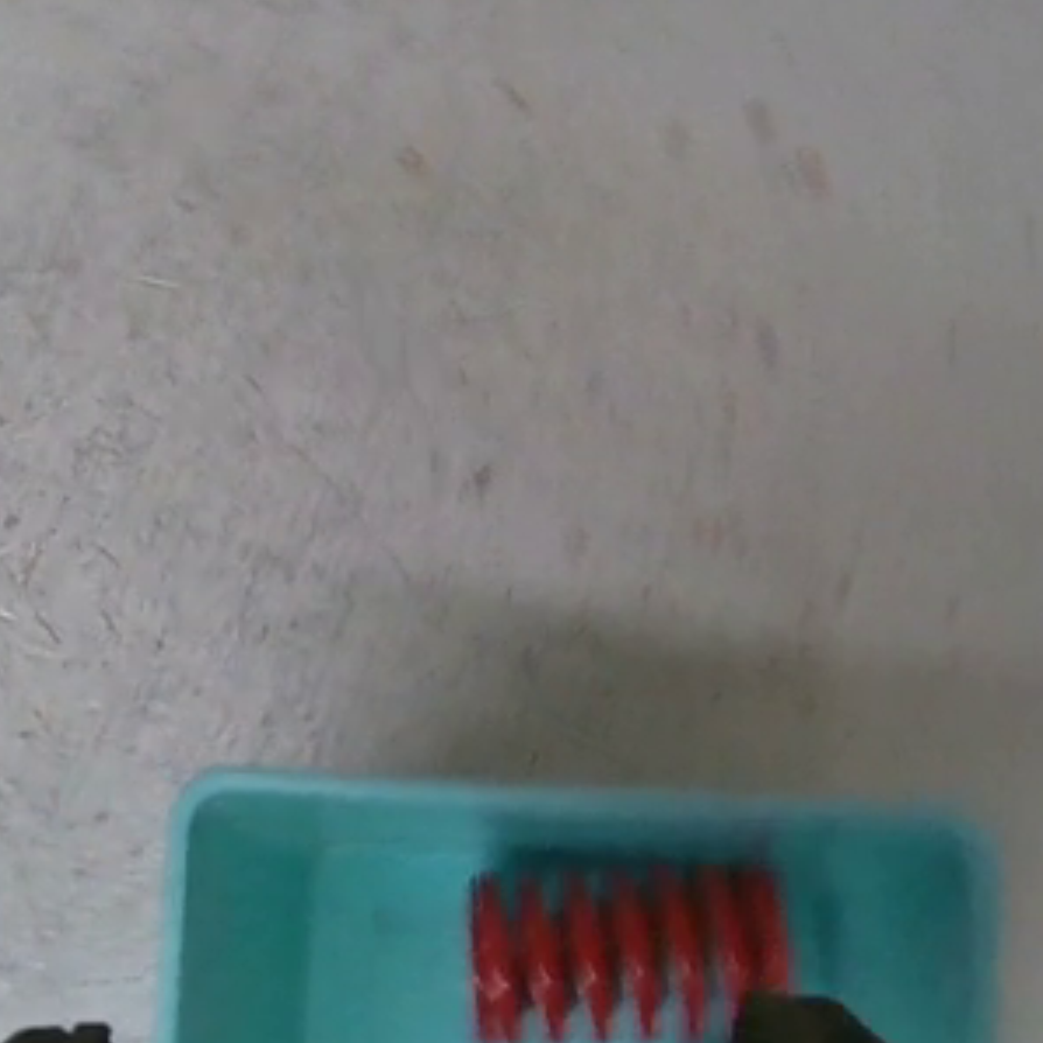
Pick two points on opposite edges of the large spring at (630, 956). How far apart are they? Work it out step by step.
Actual size ≈ 4.9 cm
Edges: (473, 963), (787, 951)
Apparent size = √((787 − 473)² + (963 − 951)²) = 314 px
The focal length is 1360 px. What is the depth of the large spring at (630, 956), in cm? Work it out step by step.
Depth = focal length × actual size ÷ apparent size = 1360 × 4.9 ÷ 314 = 21.2 cm
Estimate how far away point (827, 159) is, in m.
0.262
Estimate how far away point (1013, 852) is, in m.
0.237
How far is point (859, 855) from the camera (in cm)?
20.7
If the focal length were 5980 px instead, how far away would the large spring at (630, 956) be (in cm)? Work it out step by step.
Depth = focal length × actual size ÷ apparent size = 5980 × 4.9 ÷ 314 = 93.3 cm
